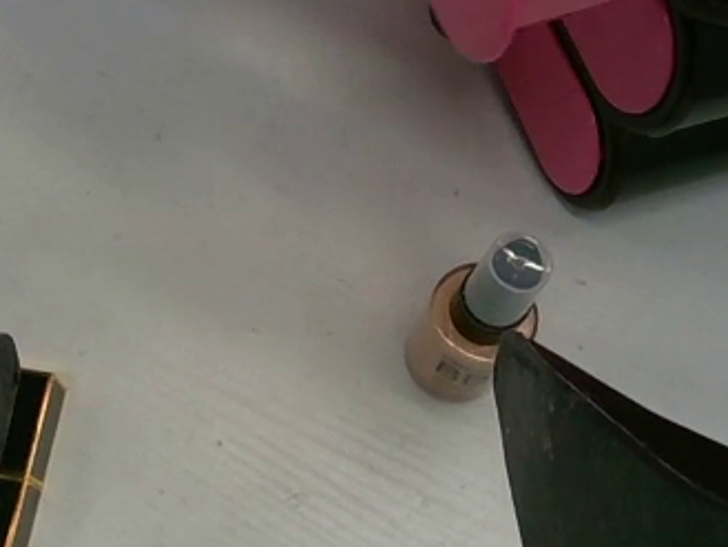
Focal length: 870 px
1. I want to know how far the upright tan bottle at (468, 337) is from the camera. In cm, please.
The distance between the lens and the upright tan bottle at (468, 337) is 28.1 cm.
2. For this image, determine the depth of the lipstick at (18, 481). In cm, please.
In camera coordinates, the lipstick at (18, 481) has a depth of 28.1 cm.
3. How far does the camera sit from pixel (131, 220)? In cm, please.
The estimated depth of pixel (131, 220) from the camera is 34.3 cm.
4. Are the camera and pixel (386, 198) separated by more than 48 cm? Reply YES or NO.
NO
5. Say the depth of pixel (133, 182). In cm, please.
The camera is separated from pixel (133, 182) by 35.0 cm.
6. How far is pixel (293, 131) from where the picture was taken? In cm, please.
Looking through the camera, pixel (293, 131) is about 36.6 cm away.
